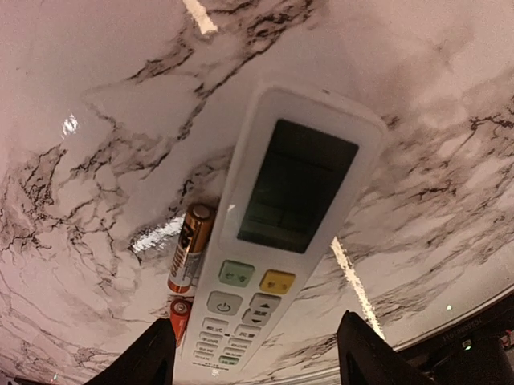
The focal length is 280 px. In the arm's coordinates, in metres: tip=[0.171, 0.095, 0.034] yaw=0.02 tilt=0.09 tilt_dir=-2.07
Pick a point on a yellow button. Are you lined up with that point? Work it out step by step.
Yellow button: pixel (277, 282)
Where the gripper would land: (257, 317)
Offset right in the image ≈ 0.006 m
Offset up in the image ≈ 0.021 m
Image right, in the arm's axes = (cos(yaw), sin(yaw)) = (cos(0.02), sin(0.02)) = (1.000, 0.020)
Image up, in the arm's axes = (-sin(yaw), cos(yaw)) = (-0.020, 1.000)
Move = offset right * image right + offset up * image up = 0.006 * (1.000, 0.020) + 0.021 * (-0.020, 1.000) = (0.006, 0.021) m
New position = tip + move = (0.171, 0.095) + (0.006, 0.021) = (0.177, 0.116) m
Length of the move = sqrt(0.006^2 + 0.021^2) = 0.022 m
Lined up (within 0.02 m)? 0.022 >= 0.02, so no
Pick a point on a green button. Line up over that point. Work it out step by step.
Green button: pixel (234, 274)
Where the gripper would land: (257, 317)
Offset right in the image ≈ -0.007 m
Offset up in the image ≈ 0.025 m
Image right, in the arm's axes = (cos(yaw), sin(yaw)) = (cos(0.02), sin(0.02)) = (1.000, 0.020)
Image up, in the arm's axes = (-sin(yaw), cos(yaw)) = (-0.020, 1.000)
Move = offset right * image right + offset up * image up = -0.007 * (1.000, 0.020) + 0.025 * (-0.020, 1.000) = (-0.007, 0.025) m
New position = tip + move = (0.171, 0.095) + (-0.007, 0.025) = (0.164, 0.120) m
Length of the move = sqrt((-0.007)^2 + 0.025^2) = 0.026 m
Lined up before moving (within 0.02 m)? 0.026 >= 0.02, so no
